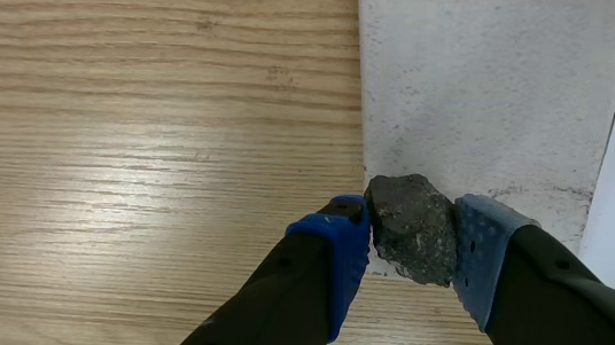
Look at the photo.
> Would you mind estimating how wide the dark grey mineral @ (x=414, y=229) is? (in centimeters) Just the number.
2.2
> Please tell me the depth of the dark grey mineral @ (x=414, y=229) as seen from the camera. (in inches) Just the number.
4.7
